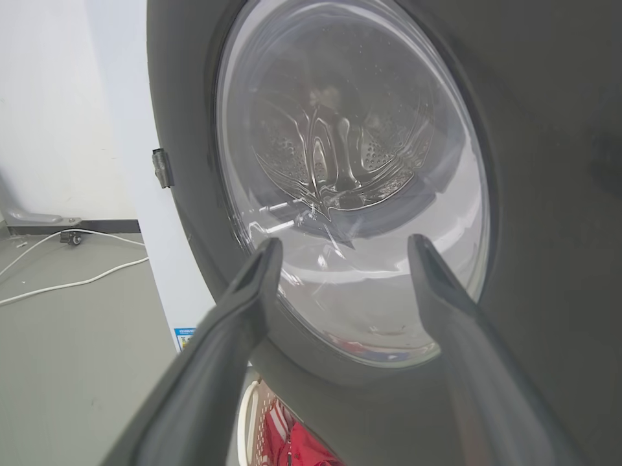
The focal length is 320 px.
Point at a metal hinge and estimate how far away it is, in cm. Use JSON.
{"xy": [161, 175], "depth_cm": 38.8}
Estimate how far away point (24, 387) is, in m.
0.587
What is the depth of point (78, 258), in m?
0.943
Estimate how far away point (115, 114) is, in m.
0.376
